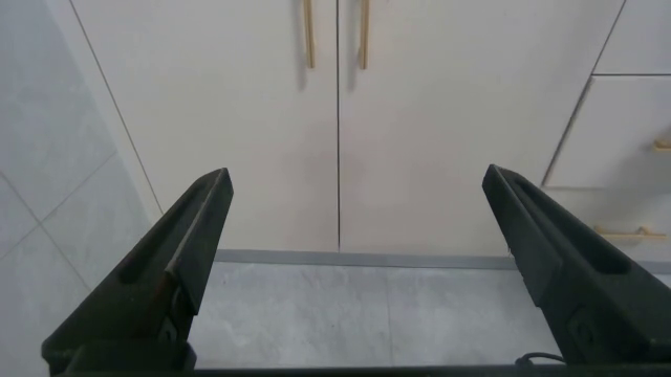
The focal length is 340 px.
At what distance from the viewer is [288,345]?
78.2cm

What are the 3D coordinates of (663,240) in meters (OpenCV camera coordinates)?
(0.776, 0.114, 0.786)

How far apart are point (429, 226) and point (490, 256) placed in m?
0.20

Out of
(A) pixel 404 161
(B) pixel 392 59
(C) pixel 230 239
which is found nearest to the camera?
(B) pixel 392 59

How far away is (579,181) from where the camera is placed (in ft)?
2.26

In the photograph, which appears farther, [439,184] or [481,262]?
[481,262]

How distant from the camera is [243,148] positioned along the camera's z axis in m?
0.66

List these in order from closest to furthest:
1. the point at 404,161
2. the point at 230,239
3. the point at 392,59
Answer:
the point at 392,59
the point at 404,161
the point at 230,239

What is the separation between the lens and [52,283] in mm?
513

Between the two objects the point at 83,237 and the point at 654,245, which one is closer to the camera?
the point at 83,237

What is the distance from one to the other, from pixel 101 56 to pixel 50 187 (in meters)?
0.23

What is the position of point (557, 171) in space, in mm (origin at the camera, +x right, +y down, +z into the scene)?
(448, -43, 676)

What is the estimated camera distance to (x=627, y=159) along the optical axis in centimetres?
65.8

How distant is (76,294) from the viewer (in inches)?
21.96

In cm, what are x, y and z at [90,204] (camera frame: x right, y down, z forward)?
(-43.8, 2.2, 59.4)

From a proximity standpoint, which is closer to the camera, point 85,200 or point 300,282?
point 85,200

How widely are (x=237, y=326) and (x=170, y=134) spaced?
47.6cm

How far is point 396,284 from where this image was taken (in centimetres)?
89.9

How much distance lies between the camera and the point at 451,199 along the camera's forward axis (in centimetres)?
73.5

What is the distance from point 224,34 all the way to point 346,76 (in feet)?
0.67

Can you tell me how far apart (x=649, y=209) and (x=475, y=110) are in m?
0.51

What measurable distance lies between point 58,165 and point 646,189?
1.11 metres

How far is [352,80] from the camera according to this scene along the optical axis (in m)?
0.57
